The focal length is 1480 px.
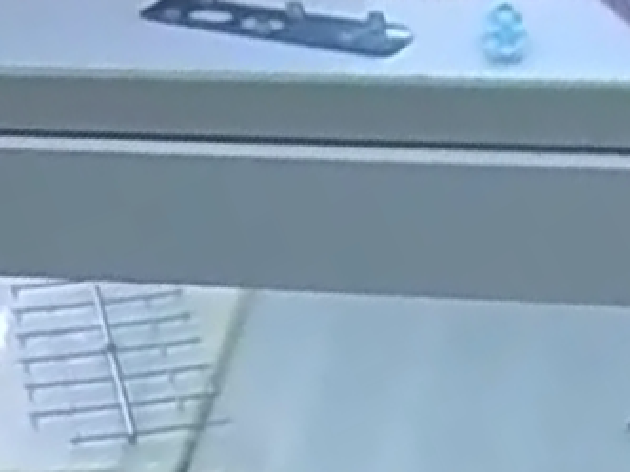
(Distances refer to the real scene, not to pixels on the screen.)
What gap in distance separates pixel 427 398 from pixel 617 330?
0.152m

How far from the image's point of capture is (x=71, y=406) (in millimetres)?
1076

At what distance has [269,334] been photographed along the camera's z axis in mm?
1090

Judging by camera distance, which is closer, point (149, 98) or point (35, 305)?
point (149, 98)

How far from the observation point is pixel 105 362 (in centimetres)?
111.2

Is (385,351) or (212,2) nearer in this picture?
(212,2)

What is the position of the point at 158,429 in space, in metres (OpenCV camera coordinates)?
(-0.110, 0.137, 1.053)

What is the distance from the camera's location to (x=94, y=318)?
1.122 meters

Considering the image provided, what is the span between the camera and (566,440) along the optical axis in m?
1.077

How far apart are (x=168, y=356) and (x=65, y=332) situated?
83mm

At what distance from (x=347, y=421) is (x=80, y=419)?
19.7 centimetres

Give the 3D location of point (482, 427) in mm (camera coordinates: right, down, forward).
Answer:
(124, 142, 1097)

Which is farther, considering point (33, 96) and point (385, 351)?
point (385, 351)

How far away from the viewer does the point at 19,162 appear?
39.6 cm

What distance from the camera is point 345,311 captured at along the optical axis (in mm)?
1075

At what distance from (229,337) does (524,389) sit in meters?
0.223

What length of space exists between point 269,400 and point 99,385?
0.412 ft

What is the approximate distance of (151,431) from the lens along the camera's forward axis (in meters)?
1.050

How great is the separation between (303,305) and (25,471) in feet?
0.734

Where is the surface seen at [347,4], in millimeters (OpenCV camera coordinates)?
(9, -63, 403)

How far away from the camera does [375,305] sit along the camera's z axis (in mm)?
1077
